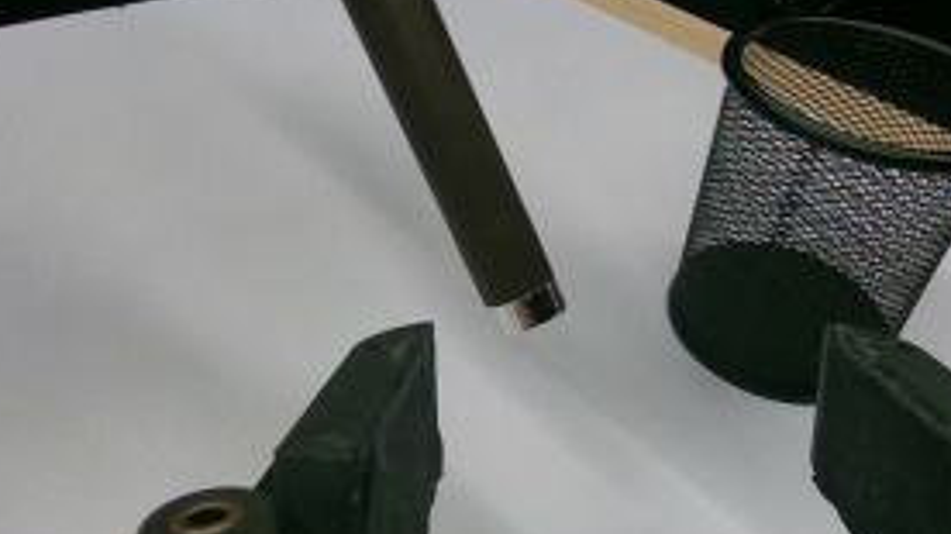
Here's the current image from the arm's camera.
**Would a ruler show the cup as wider than 10 cm?**
No.

**Measure longest side of the cup.**
Maybe 12.7 cm.

